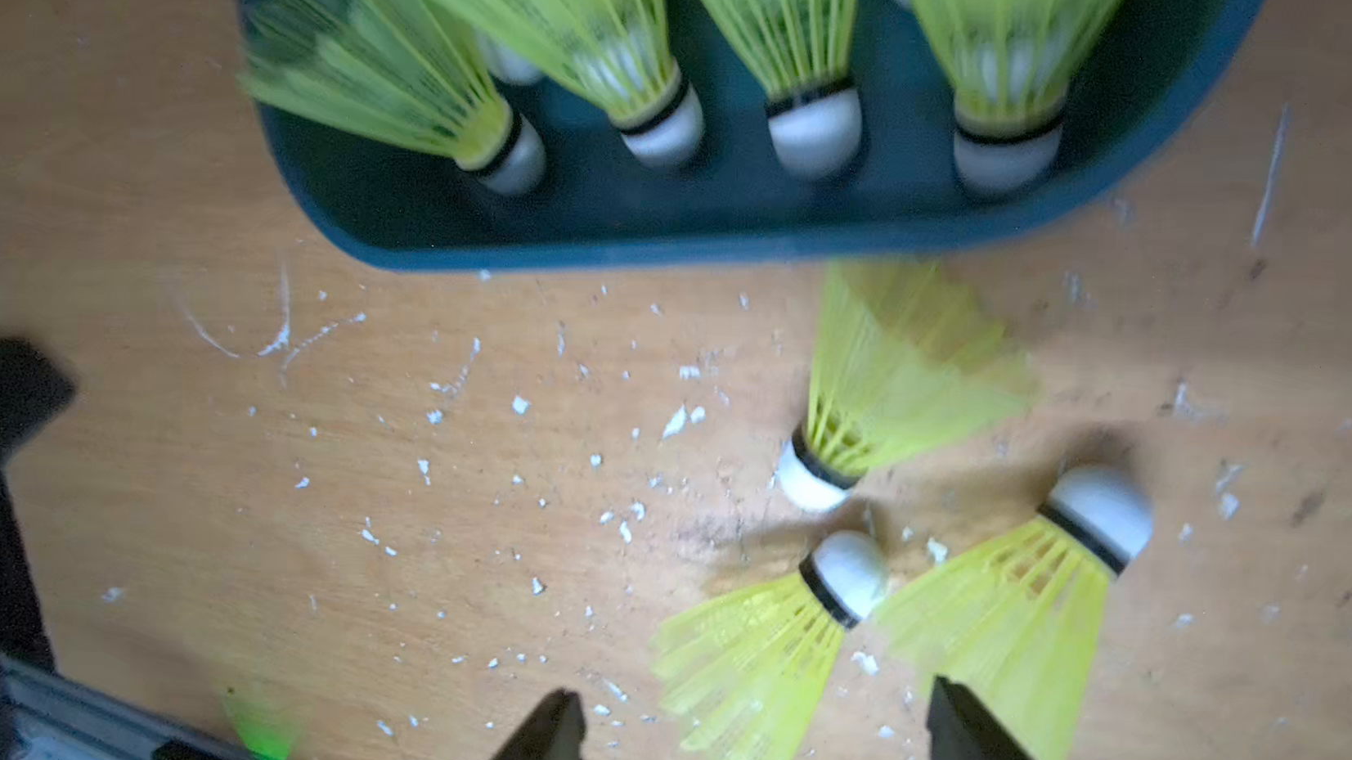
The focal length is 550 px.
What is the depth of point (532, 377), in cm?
22.6
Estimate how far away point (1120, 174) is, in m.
0.098
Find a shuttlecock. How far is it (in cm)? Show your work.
Pixel: (745, 653)
Opposite edges: (693, 609), (826, 681)
Span in pixels = √((826 - 693)² + (681 - 609)²) = 151 px
Actual span ≈ 5.3 cm
Distance from the camera = focal length × actual span / span in pixels = 550 × 5.3 / 151 = 19.3 cm
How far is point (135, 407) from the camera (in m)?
0.324
